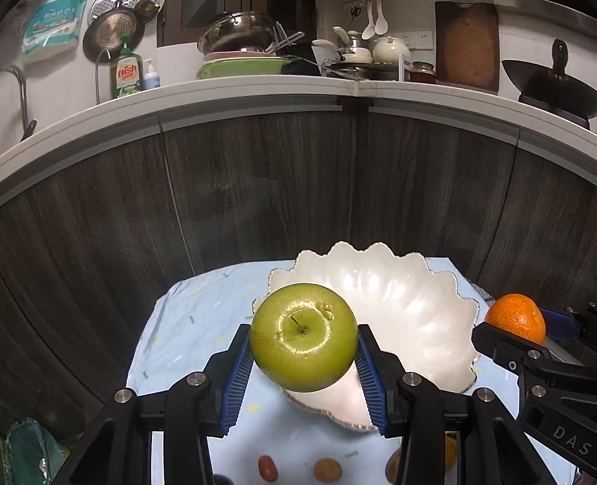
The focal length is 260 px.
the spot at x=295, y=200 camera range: 58.7 centimeters
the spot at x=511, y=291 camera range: 37.7 centimeters
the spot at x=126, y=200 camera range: 36.3 centimeters
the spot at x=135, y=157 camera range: 34.6 centimeters
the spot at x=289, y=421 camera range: 23.1 centimeters
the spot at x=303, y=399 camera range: 20.0 centimeters
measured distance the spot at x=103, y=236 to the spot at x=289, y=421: 41.0 centimeters
